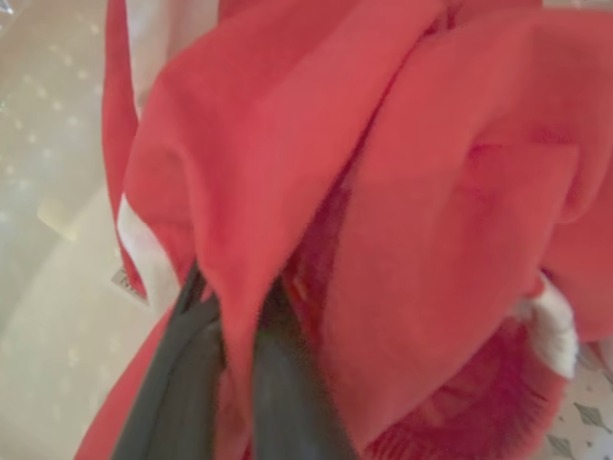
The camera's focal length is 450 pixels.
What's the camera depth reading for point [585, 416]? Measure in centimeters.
It's about 14.6 centimetres away.
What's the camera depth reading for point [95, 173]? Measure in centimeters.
It's about 14.4 centimetres away.
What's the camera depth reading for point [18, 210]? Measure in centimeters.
It's about 13.9 centimetres away.
